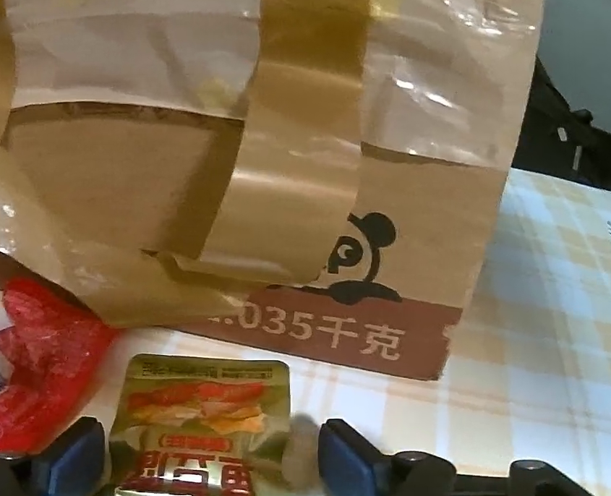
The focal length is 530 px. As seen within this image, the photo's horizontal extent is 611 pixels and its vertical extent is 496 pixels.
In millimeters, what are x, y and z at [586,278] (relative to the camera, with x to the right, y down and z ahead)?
(161, 13, 278)

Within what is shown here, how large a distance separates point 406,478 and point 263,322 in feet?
0.365

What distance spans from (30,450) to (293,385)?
93mm

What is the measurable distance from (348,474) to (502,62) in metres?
0.110

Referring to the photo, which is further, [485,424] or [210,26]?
[485,424]

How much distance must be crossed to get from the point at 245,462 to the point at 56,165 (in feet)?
0.378

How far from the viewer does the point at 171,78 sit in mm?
148

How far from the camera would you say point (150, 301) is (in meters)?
0.129

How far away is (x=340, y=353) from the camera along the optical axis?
19.2cm

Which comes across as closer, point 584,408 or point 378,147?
point 378,147

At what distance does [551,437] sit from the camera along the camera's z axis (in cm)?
17.6

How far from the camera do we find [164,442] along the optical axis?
15.0 cm

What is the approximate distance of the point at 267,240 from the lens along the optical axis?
12.0cm

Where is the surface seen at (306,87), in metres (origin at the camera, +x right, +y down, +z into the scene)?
(0.001, -0.044, 0.144)

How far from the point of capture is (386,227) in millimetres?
163

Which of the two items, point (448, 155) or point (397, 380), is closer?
point (448, 155)

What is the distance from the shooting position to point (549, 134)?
1.005 meters

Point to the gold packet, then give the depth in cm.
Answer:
(197, 465), 14.5 cm
